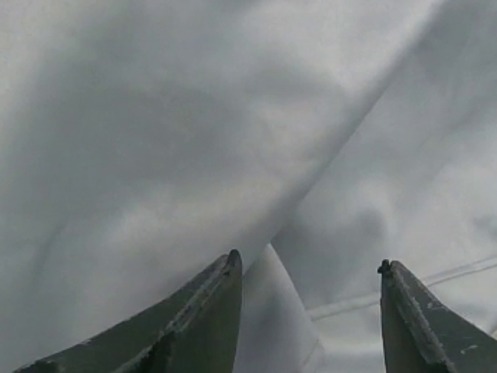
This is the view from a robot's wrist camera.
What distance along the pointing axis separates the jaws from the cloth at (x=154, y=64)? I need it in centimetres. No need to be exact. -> 6
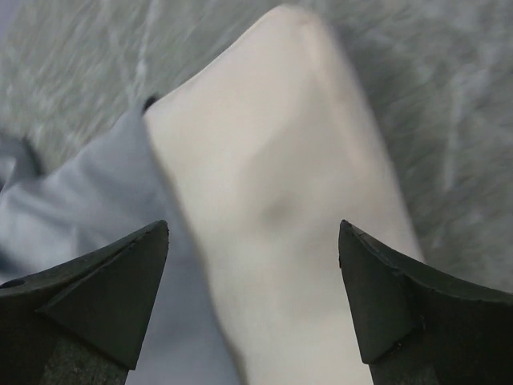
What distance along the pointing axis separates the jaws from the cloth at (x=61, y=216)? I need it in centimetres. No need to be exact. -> 8
